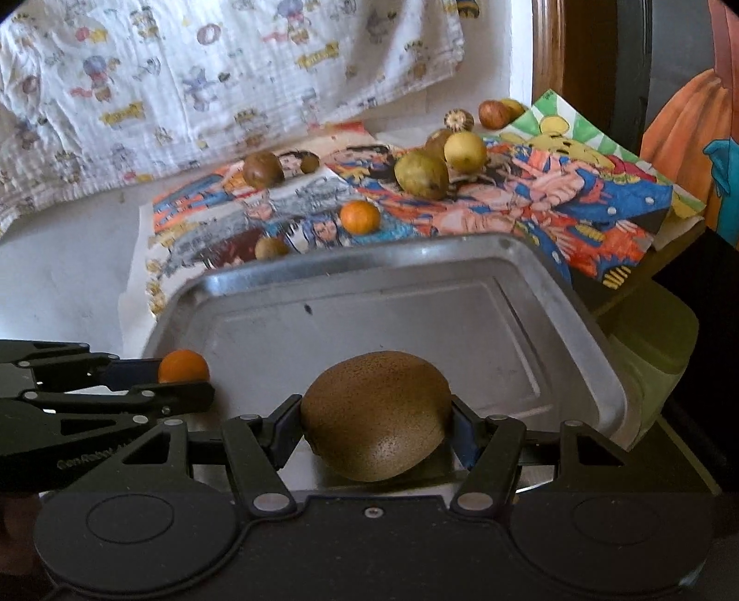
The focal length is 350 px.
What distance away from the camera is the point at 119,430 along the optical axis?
0.329ft

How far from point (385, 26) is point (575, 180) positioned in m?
0.39

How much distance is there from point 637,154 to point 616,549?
0.88 meters

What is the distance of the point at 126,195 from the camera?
0.45m

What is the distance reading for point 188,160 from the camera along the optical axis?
45.3cm

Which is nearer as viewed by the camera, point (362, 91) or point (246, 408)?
point (246, 408)

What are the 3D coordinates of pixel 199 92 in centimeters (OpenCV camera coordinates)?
(-24.4, -30.5, 39.3)

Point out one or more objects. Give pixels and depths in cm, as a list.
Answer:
- kiwi (376, 414): 11.0 cm
- metal tray (417, 259): 27.0 cm

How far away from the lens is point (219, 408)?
19.1 cm

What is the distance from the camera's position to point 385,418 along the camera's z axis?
10.9 centimetres

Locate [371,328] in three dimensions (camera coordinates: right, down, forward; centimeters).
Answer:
(0.1, 1.8, 22.7)

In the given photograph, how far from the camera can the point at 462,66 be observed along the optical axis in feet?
1.81

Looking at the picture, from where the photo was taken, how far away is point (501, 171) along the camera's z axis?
41.6cm

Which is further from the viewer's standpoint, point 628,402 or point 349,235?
point 349,235

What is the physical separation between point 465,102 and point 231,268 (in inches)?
23.22

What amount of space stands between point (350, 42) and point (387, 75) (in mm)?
92

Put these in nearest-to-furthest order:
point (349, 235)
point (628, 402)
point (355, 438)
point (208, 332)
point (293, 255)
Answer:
point (355, 438) < point (628, 402) < point (208, 332) < point (293, 255) < point (349, 235)

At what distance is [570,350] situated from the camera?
18.7 centimetres
